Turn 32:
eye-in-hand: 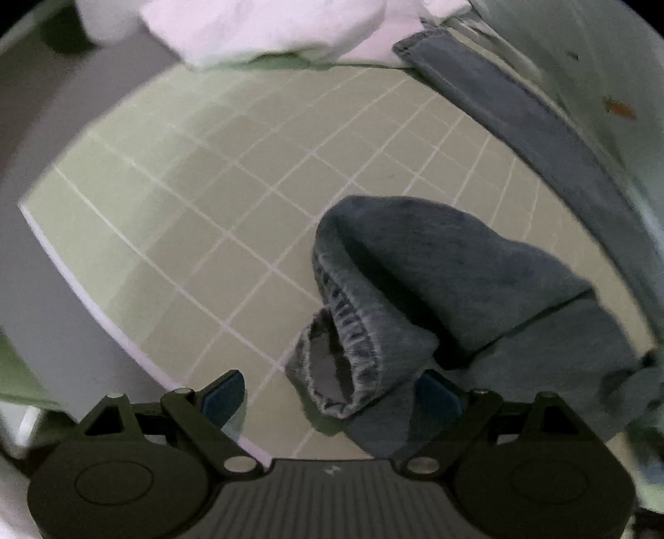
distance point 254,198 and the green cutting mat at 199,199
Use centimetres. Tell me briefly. Close to 4.1 cm.
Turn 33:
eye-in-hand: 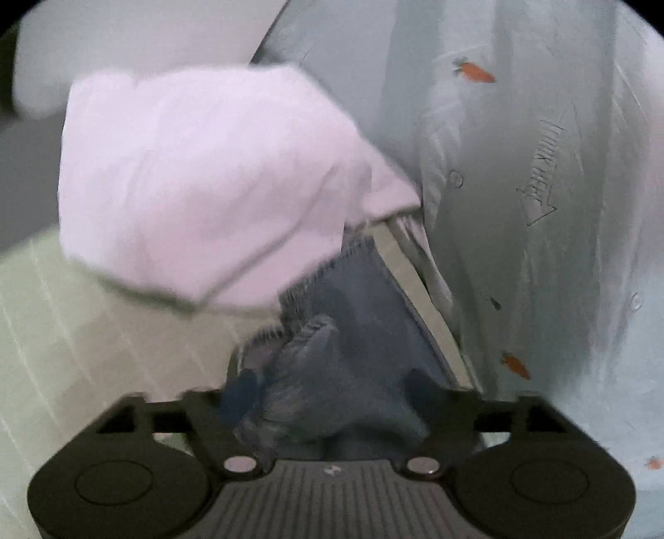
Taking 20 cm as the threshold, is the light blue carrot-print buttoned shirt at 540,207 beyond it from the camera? yes
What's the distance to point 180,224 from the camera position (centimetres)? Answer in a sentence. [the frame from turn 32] That's 19.7 cm.
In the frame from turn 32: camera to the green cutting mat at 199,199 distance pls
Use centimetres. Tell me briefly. Somewhere near 20.4 cm.
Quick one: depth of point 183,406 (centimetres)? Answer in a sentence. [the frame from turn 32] It's about 8.5 cm away.
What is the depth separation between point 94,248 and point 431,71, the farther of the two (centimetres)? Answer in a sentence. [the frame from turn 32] It's 10.8 cm farther away.
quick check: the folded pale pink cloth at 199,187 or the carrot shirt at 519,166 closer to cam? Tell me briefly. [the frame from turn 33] Should be the folded pale pink cloth.
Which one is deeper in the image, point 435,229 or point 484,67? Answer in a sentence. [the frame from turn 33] The farther one is point 435,229.
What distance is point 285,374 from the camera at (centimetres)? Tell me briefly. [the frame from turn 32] 18.5 cm or so.
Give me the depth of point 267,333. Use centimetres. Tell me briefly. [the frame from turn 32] Roughly 18.9 cm.
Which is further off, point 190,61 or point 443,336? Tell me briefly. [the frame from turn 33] Farther: point 443,336
